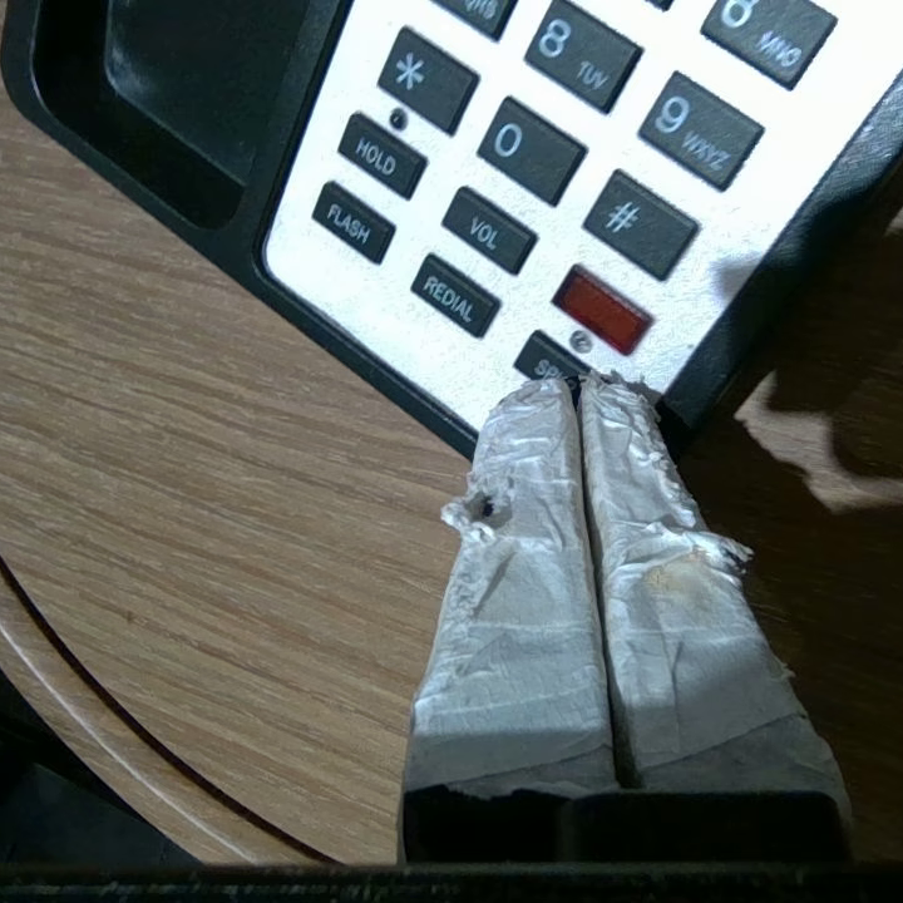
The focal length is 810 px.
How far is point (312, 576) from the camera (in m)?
0.19
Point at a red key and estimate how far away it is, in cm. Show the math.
Location: (601, 310)
Opposite edges: (564, 282), (640, 339)
Size in pixels = sqrt((640 - 564)**2 + (339 - 282)**2) = 95 px
Actual size ~ 1.4 cm
Distance = focal length * actual size / size in pixels = 810 * 1.4 / 95 = 11.9 cm
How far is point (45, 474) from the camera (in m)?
0.21
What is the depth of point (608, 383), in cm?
12.0
